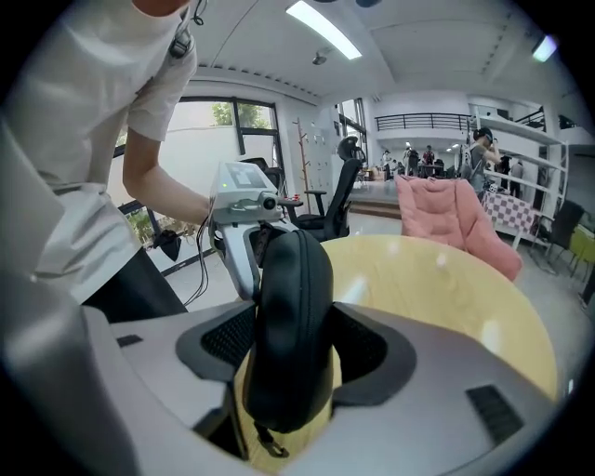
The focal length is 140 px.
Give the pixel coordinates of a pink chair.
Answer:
[456,218]

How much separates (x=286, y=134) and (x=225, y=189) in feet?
10.335

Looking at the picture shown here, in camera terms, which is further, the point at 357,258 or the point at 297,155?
the point at 297,155

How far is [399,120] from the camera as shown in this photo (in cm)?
350.5

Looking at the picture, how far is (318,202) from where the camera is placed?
1499mm

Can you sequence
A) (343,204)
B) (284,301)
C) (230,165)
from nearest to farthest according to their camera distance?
(284,301) → (230,165) → (343,204)

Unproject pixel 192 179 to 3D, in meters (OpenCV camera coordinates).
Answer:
(-1.654, -0.877, 1.853)

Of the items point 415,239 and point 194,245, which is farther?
point 194,245

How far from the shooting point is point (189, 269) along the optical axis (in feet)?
6.045

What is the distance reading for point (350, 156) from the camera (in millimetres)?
847

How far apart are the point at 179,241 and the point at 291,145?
2.764 metres

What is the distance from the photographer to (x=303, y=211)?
101.55 inches

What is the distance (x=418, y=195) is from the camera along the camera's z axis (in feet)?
2.359

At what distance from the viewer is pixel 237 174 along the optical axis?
0.583 ft

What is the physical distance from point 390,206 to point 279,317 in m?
3.276

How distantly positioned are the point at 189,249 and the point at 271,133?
9.347 ft

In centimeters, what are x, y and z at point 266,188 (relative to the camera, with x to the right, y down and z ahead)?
(-4.3, -6.7, 19.3)

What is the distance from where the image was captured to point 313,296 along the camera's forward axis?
94 mm
